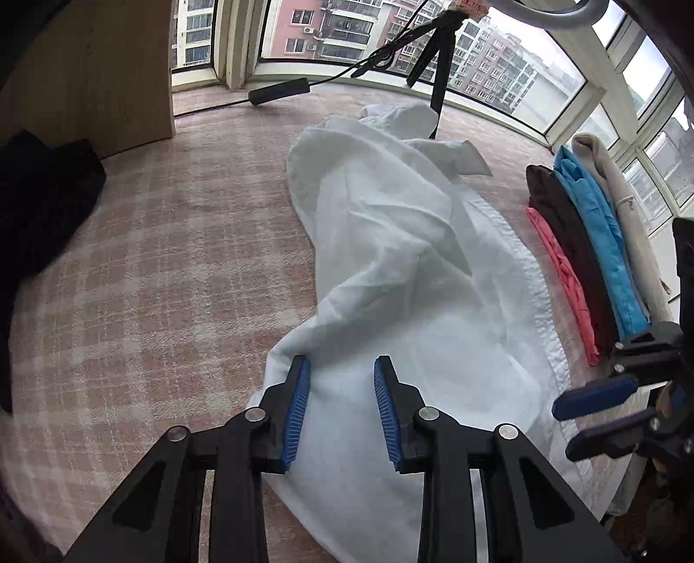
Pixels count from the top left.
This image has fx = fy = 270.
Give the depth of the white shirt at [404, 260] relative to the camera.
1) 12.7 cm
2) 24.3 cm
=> 1) 12.7 cm
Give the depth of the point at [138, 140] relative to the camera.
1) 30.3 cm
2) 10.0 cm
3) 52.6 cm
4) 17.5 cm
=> 4) 17.5 cm
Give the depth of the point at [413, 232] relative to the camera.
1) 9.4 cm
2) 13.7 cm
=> 2) 13.7 cm
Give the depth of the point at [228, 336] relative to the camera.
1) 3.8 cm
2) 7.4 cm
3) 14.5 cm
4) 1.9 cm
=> 3) 14.5 cm
